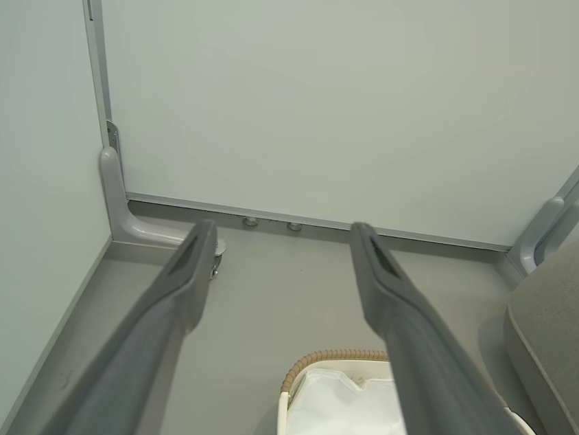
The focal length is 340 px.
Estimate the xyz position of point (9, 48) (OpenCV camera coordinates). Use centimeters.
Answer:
(-25.5, -15.4, 28.0)

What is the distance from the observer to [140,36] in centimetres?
52.2

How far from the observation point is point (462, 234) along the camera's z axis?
82.8 centimetres

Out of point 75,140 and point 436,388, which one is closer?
point 436,388

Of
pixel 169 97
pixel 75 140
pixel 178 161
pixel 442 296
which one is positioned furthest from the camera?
pixel 442 296

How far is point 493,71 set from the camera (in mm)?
592

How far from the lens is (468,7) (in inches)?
20.73

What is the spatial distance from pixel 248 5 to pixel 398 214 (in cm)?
52.6

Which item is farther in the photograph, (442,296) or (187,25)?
(442,296)

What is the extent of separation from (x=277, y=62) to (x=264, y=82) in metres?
0.040

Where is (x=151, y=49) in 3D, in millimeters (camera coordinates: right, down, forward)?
(-228, -279, 535)

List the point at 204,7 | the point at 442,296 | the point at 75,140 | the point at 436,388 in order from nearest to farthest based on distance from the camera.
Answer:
the point at 436,388, the point at 75,140, the point at 204,7, the point at 442,296

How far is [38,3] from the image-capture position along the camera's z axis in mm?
307

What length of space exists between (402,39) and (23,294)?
0.652 m

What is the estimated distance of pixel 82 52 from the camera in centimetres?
40.7

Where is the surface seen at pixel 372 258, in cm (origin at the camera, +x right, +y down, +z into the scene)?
(2.3, 1.1, 9.3)

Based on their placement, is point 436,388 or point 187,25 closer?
point 436,388

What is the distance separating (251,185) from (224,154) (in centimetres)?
9.2

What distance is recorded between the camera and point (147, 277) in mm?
646

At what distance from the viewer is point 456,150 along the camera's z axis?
2.252 ft

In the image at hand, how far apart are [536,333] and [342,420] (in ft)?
1.163

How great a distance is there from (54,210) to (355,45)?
51.4 centimetres

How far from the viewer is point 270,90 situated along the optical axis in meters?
0.590
